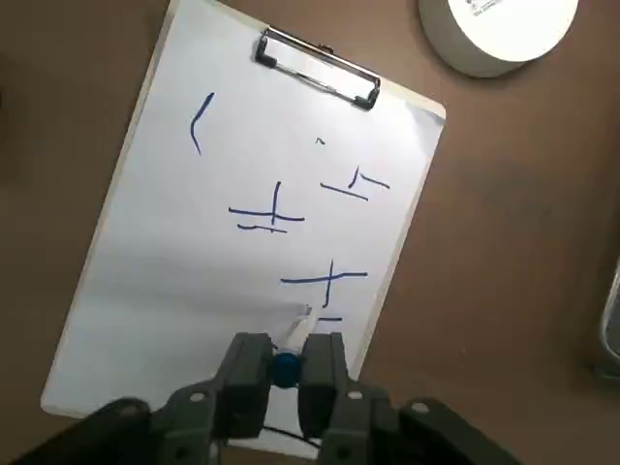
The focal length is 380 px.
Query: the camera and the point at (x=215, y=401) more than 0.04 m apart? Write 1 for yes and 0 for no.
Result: 1
